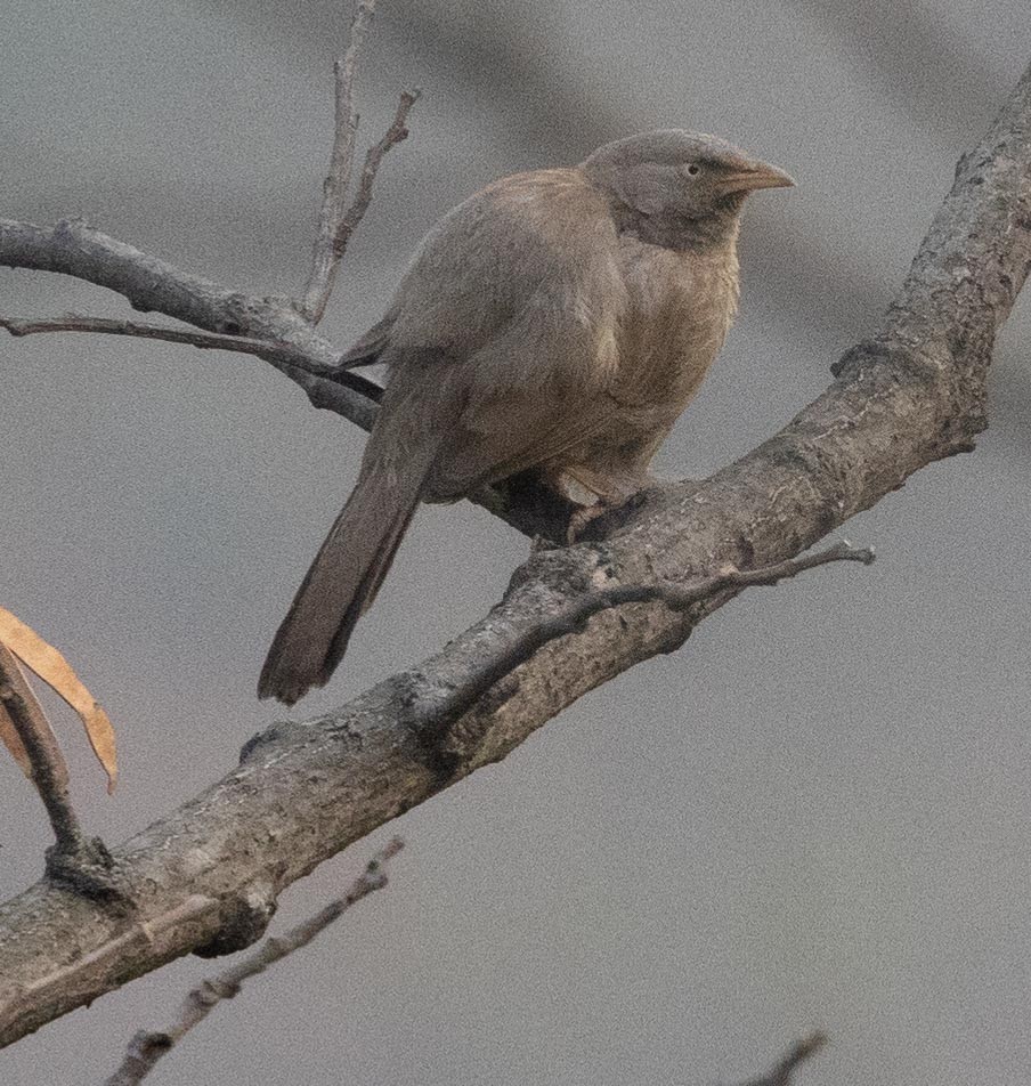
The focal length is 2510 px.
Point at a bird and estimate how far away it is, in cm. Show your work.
Location: (532, 357)
Edge pixels: (258, 690), (728, 143)
Apparent span = √((728 − 258)² + (690 − 143)²) = 721 px
Real span ≈ 24.9 cm
Depth = focal length × real span / apparent span = 2510 × 24.9 / 721 = 86.7 cm
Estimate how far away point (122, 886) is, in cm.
64.1
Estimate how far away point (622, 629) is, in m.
0.767
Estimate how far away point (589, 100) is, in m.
1.193
